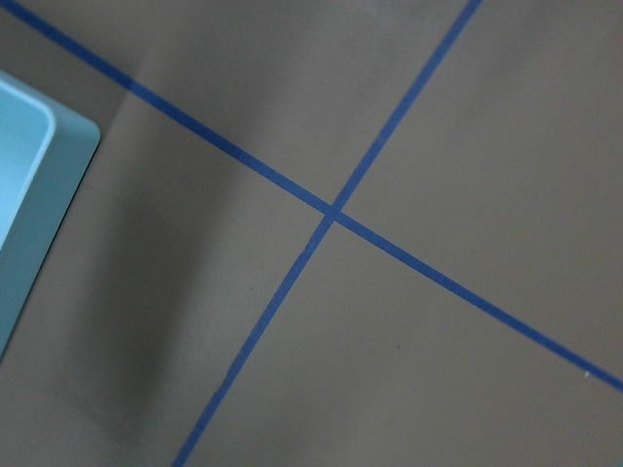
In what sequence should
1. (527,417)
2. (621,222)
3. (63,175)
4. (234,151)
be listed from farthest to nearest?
(527,417) → (621,222) → (234,151) → (63,175)

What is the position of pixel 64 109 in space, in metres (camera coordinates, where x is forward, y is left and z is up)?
(0.359, 0.198, 0.098)

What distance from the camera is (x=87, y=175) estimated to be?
0.393 meters

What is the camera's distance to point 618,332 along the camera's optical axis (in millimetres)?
449

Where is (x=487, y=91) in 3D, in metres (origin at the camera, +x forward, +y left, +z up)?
(0.399, -0.156, 0.125)

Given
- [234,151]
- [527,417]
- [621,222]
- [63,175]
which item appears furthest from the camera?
[527,417]

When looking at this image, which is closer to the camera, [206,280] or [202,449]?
[206,280]

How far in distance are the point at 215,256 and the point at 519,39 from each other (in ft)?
1.088

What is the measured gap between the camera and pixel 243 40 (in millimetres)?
380

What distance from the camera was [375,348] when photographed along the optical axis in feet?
1.432

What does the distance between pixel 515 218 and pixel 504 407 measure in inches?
7.66

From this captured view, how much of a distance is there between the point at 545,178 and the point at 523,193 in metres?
0.024

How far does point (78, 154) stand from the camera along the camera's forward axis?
1.176 feet

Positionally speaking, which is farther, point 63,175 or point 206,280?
point 206,280

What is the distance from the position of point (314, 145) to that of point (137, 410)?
1.000ft

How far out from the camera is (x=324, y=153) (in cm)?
40.1

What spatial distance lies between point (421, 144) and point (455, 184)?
4.9 cm

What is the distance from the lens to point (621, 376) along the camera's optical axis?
1.502ft

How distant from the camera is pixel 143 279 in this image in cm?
41.2

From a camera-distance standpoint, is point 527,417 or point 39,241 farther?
point 527,417

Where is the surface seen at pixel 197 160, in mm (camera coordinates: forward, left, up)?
(395, 101, 63)

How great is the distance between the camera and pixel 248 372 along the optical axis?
433mm

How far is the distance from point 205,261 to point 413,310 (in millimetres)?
202
